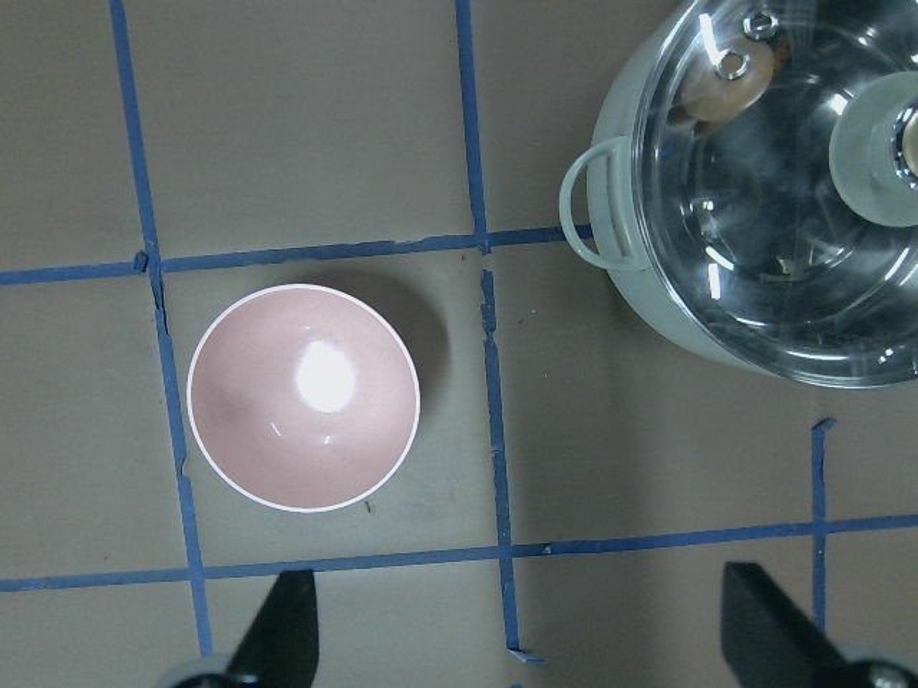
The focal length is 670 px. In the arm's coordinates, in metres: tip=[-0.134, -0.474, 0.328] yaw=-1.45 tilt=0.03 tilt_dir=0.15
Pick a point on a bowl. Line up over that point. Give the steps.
Bowl: at (304, 394)
Spot straight below the gripper: (483, 385)
Error right in the picture ≈ -0.130 m
Error up in the picture ≈ -0.002 m
Picture right, in the arm's axes = (cos(yaw), sin(yaw)) = (cos(-1.45), sin(-1.45)) = (0.121, -0.993)
Picture up, in the arm's axes = (-sin(yaw), cos(yaw)) = (0.993, 0.121)
Move = error right × picture right + error up × picture up = -0.130 × (0.121, -0.993) + (-0.002) × (0.993, 0.121) = (-0.018, 0.129) m
Target = tip + move = (-0.134, -0.474) + (-0.018, 0.129) = (-0.152, -0.345) m
Length of the move = √((-0.018)² + 0.129²) = 0.130 m
Lined up already (within 0.02 m)? 0.130 ≥ 0.02, so no
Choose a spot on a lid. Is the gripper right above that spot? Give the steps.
Lid: at (776, 135)
Spot straight below the gripper: (483, 385)
Error right in the picture ≈ 0.188 m
Error up in the picture ≈ 0.165 m
Picture right, in the arm's axes = (cos(yaw), sin(yaw)) = (cos(-1.45), sin(-1.45)) = (0.121, -0.993)
Picture up, in the arm's axes = (-sin(yaw), cos(yaw)) = (0.993, 0.121)
Move = error right × picture right + error up × picture up = 0.188 × (0.121, -0.993) + 0.165 × (0.993, 0.121) = (0.187, -0.167) m
Target = tip + move = (-0.134, -0.474) + (0.187, -0.167) = (0.053, -0.641) m
Length of the move = √(0.187² + (-0.167)²) = 0.251 m
Lined up (within 0.02 m)? 0.251 ≥ 0.02, so no
